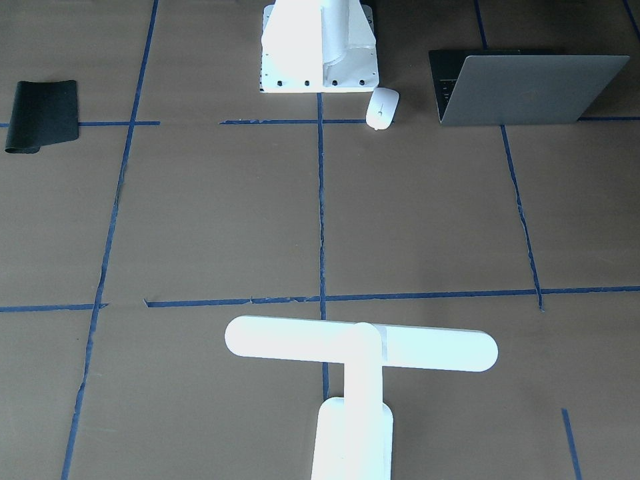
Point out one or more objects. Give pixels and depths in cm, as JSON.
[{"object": "grey laptop", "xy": [477, 87], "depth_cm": 87.7}, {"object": "white computer mouse", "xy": [382, 106], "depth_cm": 99.2}, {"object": "black mouse pad", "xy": [43, 113], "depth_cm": 97.5}, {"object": "white desk lamp", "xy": [355, 433], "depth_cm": 42.3}]
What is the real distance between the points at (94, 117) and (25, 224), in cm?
26.3
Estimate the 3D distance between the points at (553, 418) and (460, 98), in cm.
60.8
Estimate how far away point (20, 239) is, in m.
0.856
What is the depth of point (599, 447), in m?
0.751
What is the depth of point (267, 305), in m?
0.825
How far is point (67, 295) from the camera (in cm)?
81.7
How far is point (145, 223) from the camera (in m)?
0.881
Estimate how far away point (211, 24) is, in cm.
109.9
